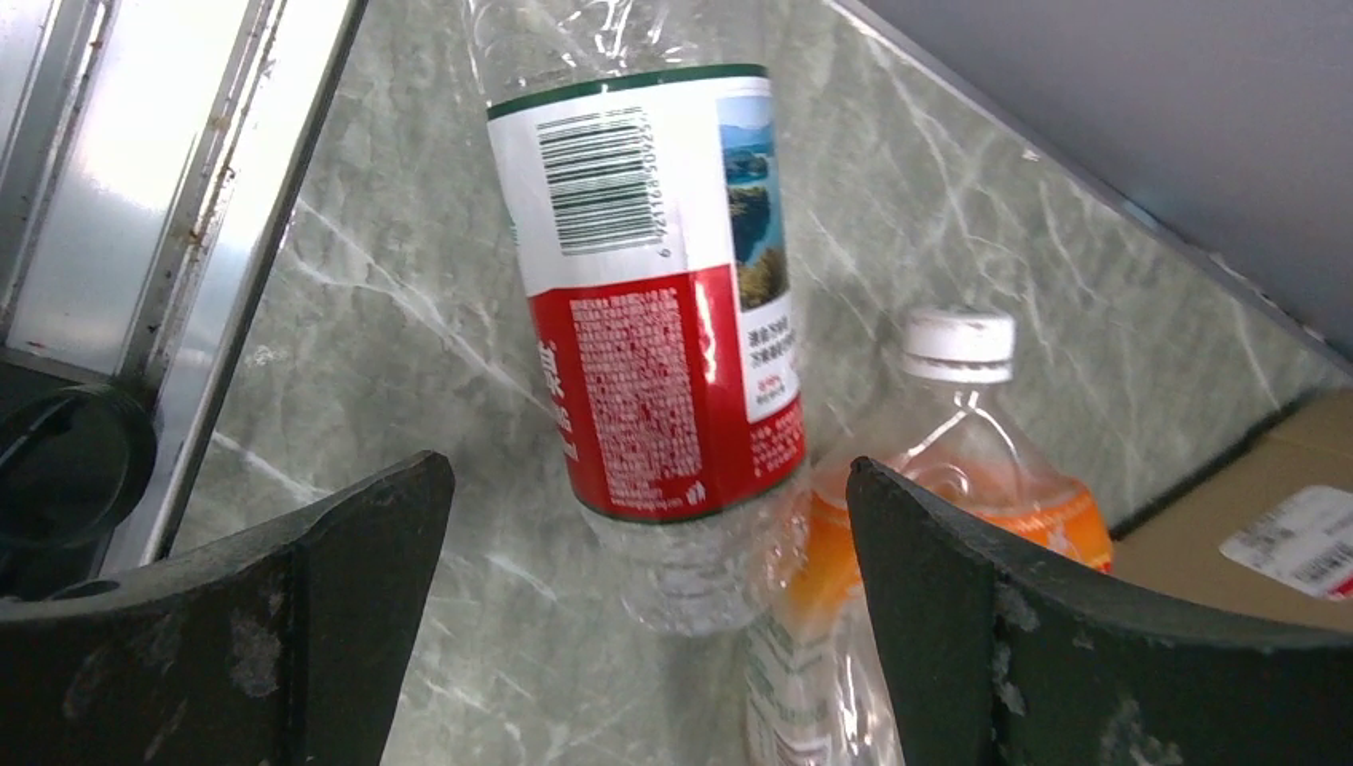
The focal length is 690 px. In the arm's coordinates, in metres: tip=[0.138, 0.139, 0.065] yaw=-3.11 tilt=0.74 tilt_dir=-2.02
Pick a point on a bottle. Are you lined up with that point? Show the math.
Bottle: pixel (623, 80)
Spot straight below the gripper: (646, 468)
Offset right in the image ≈ -0.006 m
Offset up in the image ≈ 0.077 m
Image right, in the arm's axes = (cos(yaw), sin(yaw)) = (cos(-3.11), sin(-3.11)) = (-1.000, -0.032)
Image up, in the arm's axes = (-sin(yaw), cos(yaw)) = (0.032, -1.000)
Move = offset right × image right + offset up × image up = -0.006 × (-1.000, -0.032) + 0.077 × (0.032, -1.000) = (0.008, -0.077) m
Goal = tip + move = (0.138, 0.139) + (0.008, -0.077) = (0.146, 0.062) m
Length of the move = √(0.008² + (-0.077)²) = 0.077 m
Lined up (within 0.02 m)? 0.077 ≥ 0.02, so no
